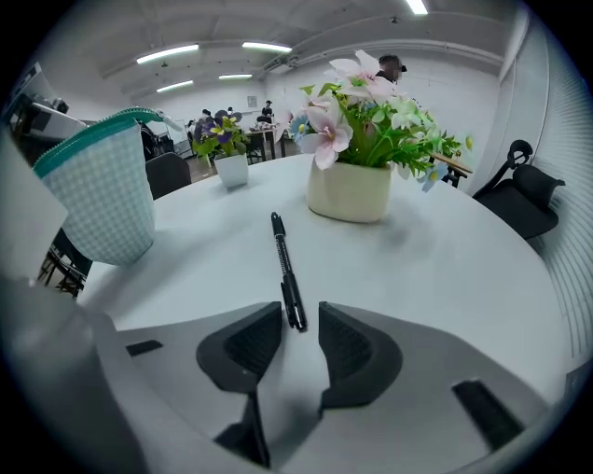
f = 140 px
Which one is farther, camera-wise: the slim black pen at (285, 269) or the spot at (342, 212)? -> The spot at (342, 212) is further.
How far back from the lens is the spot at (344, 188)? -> Looks like 16.3 cm.
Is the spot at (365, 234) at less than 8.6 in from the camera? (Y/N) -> Y
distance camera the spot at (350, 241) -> Its depth is about 16.5 cm.
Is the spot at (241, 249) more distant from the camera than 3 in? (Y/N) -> Y
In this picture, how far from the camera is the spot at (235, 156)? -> 24.6 cm.
